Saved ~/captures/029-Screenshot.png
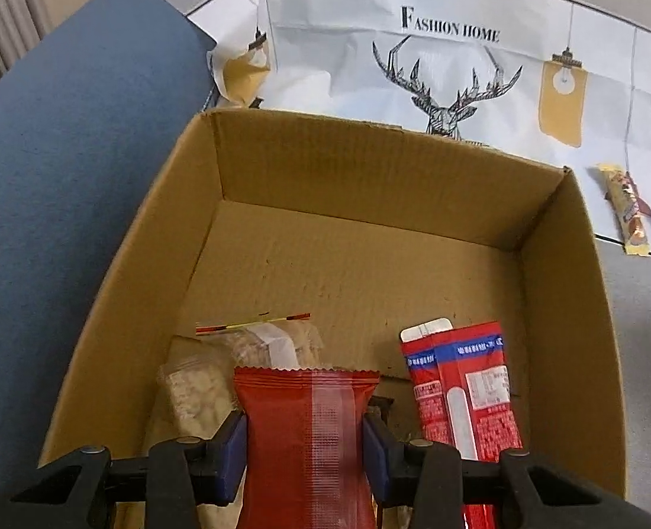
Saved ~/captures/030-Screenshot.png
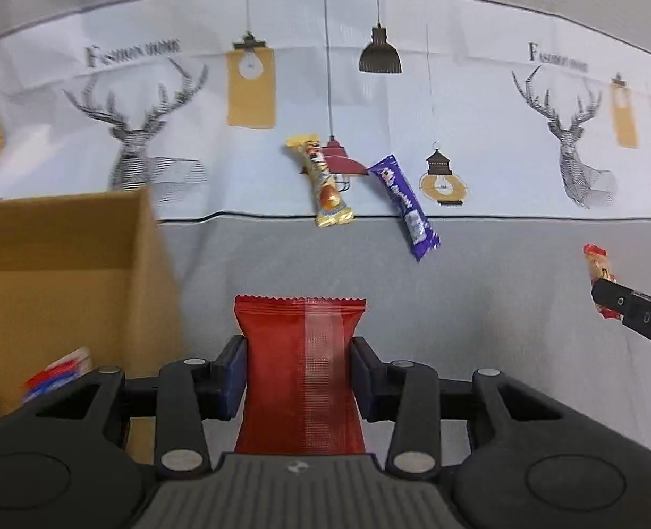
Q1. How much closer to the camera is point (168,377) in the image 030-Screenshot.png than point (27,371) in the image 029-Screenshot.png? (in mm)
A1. 108 mm

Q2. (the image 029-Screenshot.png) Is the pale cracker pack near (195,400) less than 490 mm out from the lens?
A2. yes

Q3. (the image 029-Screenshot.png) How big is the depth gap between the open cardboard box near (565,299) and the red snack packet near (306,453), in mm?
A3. 138 mm

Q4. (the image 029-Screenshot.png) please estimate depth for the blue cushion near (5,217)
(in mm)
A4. 215 mm

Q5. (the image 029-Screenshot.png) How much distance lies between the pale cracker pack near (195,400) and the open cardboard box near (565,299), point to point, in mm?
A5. 248 mm

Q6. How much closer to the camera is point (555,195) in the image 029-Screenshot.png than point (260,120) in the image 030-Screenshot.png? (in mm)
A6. 159 mm

